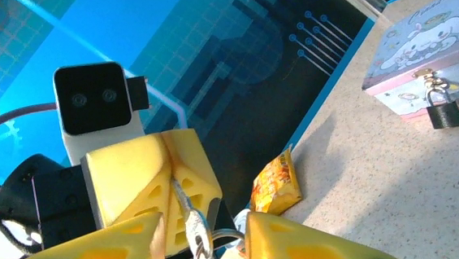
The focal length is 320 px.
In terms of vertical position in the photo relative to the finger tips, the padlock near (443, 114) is further up.
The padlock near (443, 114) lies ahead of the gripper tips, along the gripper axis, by 25.4 cm.
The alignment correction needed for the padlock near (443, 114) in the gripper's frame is 27.6 cm to the right and 9.1 cm down.
